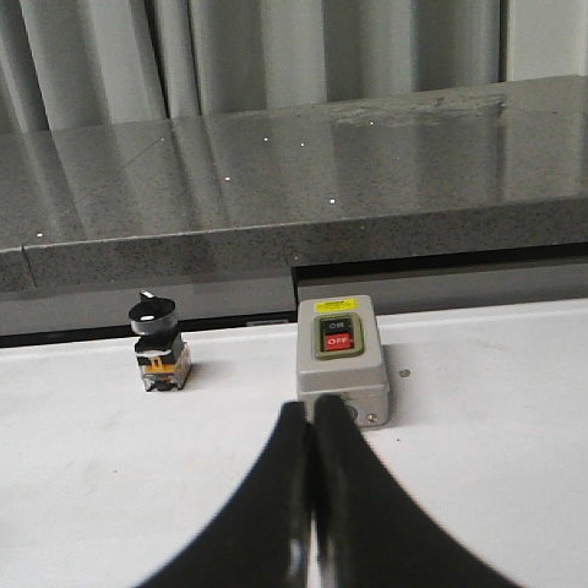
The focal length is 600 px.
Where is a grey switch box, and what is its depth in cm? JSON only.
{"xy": [339, 348], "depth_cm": 39.3}
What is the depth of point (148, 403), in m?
0.45
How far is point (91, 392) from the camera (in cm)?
47.2
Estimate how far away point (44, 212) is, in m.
0.60
